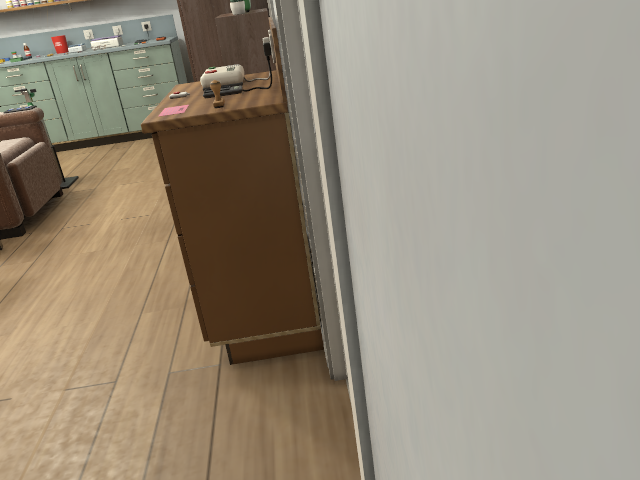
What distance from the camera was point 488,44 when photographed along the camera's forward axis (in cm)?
11.2

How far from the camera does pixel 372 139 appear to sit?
27.7cm

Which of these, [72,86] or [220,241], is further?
[72,86]

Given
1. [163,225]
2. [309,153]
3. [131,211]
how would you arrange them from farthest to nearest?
[131,211] > [163,225] > [309,153]

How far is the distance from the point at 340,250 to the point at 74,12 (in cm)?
584.1

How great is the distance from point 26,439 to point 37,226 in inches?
83.31

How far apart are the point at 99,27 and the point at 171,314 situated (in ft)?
13.78

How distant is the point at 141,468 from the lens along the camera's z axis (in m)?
1.57

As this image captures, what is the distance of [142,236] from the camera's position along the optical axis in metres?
3.16

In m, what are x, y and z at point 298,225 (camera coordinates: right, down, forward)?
(-0.067, -0.045, 1.772)

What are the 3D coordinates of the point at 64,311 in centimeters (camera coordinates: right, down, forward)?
(-111.4, 31.2, 246.8)

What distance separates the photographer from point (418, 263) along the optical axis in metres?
0.21

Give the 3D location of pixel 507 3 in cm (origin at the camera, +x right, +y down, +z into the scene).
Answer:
(3.3, -4.2, 10.1)

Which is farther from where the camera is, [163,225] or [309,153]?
[163,225]

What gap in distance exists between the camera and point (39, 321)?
2415mm

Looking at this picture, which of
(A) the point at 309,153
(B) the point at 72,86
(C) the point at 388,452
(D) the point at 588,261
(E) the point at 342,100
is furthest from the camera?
(B) the point at 72,86

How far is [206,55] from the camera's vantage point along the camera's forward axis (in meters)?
3.80

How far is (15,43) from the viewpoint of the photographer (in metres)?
5.44

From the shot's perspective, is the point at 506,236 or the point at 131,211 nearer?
the point at 506,236

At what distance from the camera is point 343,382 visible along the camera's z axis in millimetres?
1796

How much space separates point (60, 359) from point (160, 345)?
1.243 ft

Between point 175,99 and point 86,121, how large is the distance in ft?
12.61

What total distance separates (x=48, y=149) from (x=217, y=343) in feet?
8.92
